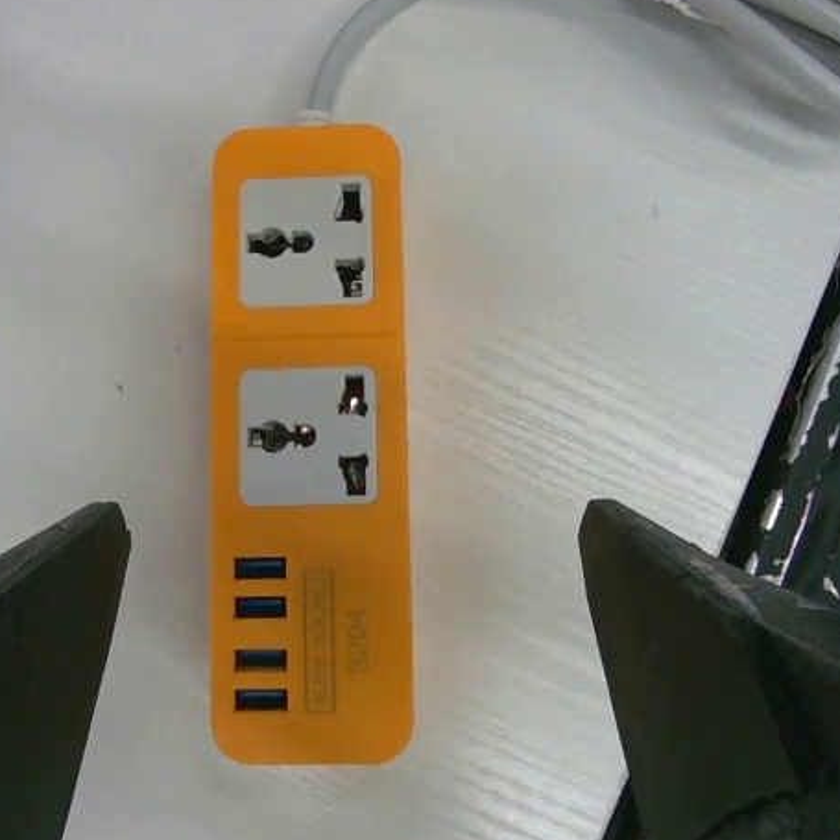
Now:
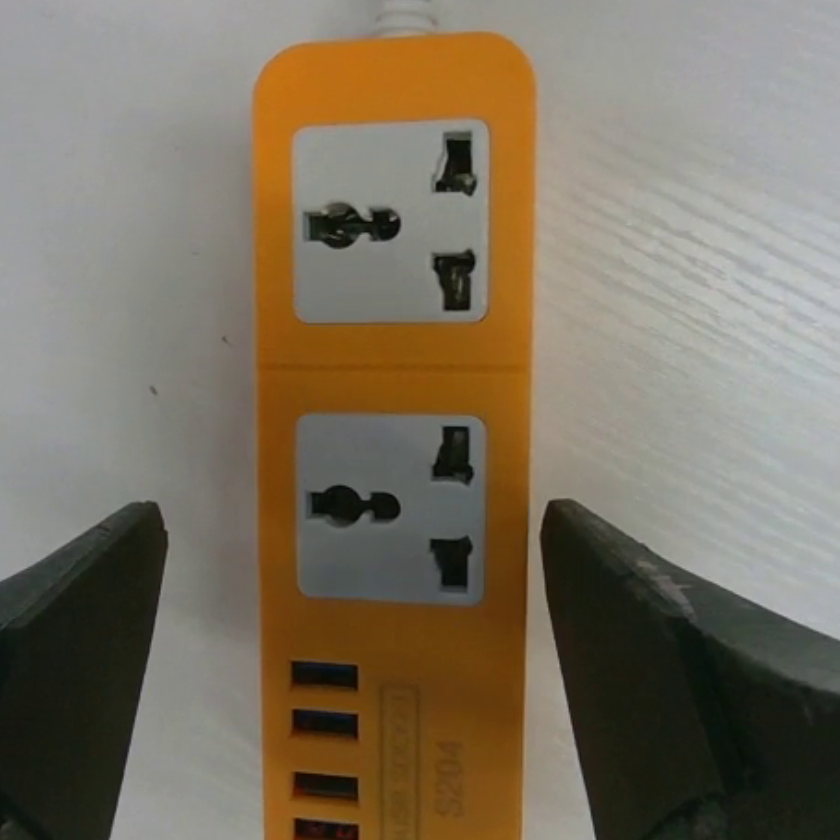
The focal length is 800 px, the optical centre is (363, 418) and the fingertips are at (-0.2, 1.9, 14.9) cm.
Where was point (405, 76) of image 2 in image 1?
[316, 148]
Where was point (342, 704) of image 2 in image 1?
[274, 589]
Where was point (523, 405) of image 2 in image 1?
[401, 359]
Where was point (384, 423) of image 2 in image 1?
[304, 374]
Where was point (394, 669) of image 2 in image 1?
[313, 557]
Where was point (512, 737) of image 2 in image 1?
[403, 603]
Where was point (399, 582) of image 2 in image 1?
[316, 490]
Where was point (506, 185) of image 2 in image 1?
[383, 216]
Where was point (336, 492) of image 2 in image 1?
[269, 426]
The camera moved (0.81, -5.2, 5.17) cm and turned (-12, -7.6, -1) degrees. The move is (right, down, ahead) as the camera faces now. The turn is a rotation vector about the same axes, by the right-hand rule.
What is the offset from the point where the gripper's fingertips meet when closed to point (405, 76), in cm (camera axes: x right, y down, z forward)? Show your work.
Same point in image 1: (316, 148)
Lens distortion: small
Corrected for the turn = (316, 148) rotated by (12, 7.6, 1) degrees = (430, -57)
Shift in y = -57 - 76 = -133 px
Pixels from centre = -57 - 418 = -475 px
Depth = (focal length × move down - pixels from centre × move ahead) / shift = (800 × (-5.2) - (-475) × 5.17) / (-133) = (-4160 - (-2455.75)) / (-133) = -1704.25 / (-133) = 12.8 cm
Right of the camera = (x - centre x) × depth / focal length = (405 - 363) × 12.8 / 800 = 0.7 cm
Down from the camera = (y - centre y) × depth / focal length = (76 - 418) × 12.8 / 800 = -5.5 cm
Offset = (right, down, depth) - fingertips = (0.7, -5.5, 12.8) - (-0.2, 1.9, 14.9) = (0.9, -7.4, -2.1) cm
Would closing now pinch that exact spot? no
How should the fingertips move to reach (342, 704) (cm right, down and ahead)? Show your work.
Same point in image 1: (274, 589)
Lens distortion: small
Corrected for the turn = (274, 589) rotated by (12, 7.6, 1) degrees = (380, 418)
Shift in y = 418 - 704 = -286 px
Pixels from centre = 418 - 418 = 0 px
Depth = (focal length × move down - pixels from centre × move ahead) / shift = (800 × (-5.2) - 0 × 5.17) / (-286) = (-4160 - 0) / (-286) = -4160 / (-286) = 14.5 cm
Right of the camera = (x - centre x) × depth / focal length = (342 - 363) × 14.5 / 800 = -0.4 cm
Down from the camera = (y - centre y) × depth / focal length = (704 - 418) × 14.5 / 800 = 5.2 cm
Offset = (right, down, depth) - fingertips = (-0.4, 5.2, 14.5) - (-0.2, 1.9, 14.9) = (-0.2, 3.3, -0.4) cm
Would closing now pinch that exact spot? maybe
